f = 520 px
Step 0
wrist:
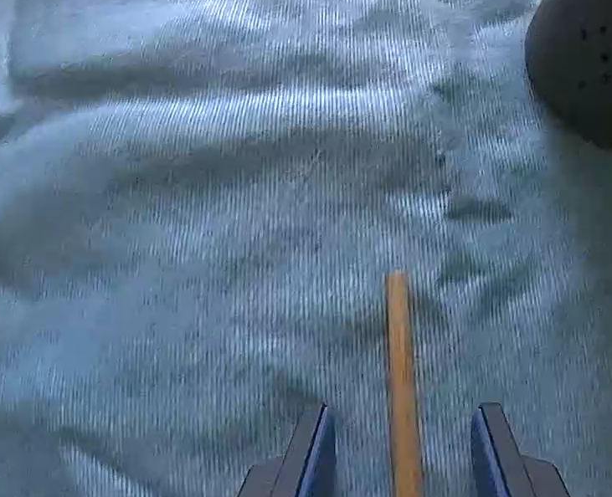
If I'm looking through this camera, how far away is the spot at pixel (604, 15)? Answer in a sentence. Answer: It's 12.1 cm away.
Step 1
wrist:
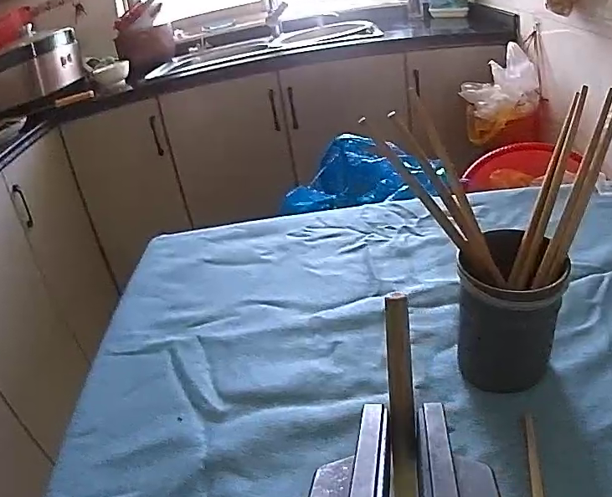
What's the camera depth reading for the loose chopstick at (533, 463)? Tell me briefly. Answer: Close to 29.9 cm.
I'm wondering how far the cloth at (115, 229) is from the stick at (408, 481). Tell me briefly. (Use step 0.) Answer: About 10.9 cm.
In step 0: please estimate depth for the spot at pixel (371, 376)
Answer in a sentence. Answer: That's 13.2 cm.
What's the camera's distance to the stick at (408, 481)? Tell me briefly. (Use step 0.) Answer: Looks like 11.9 cm.
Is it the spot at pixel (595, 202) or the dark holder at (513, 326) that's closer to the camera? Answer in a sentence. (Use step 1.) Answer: The dark holder at (513, 326) is closer to the camera.
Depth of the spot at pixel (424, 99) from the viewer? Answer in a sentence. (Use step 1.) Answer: It's roughly 146.5 cm from the lens.
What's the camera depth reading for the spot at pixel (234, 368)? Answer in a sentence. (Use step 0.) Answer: That's 13.3 cm.
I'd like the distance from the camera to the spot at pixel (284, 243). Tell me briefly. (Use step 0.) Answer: 14.6 cm, roughly.
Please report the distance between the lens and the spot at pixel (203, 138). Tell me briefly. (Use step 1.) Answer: About 153.5 cm from the camera.
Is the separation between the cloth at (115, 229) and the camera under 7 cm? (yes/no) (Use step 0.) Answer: No
